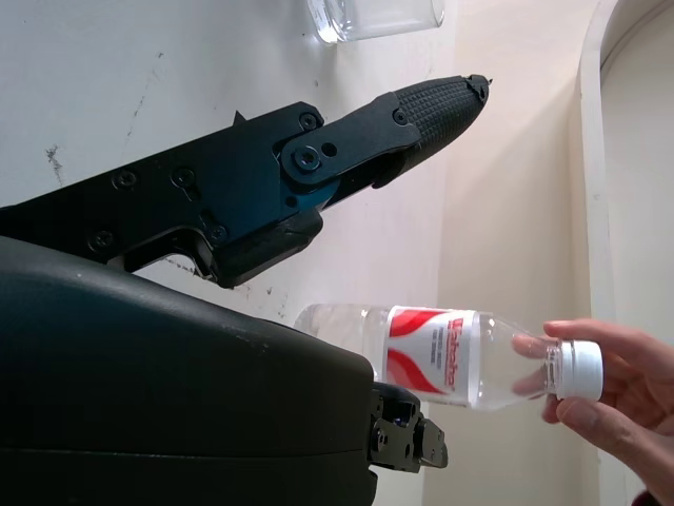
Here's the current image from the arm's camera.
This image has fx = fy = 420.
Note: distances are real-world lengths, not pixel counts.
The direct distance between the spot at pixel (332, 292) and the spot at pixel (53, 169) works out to 9.0 in.
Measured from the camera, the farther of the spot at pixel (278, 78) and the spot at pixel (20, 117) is the spot at pixel (278, 78).
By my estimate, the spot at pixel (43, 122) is 4.8 in from the camera.
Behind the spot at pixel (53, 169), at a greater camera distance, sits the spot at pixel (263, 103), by 4.1 in.
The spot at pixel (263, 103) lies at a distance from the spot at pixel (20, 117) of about 5.2 in.
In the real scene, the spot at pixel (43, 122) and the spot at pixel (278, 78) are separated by 5.7 in, point to point.
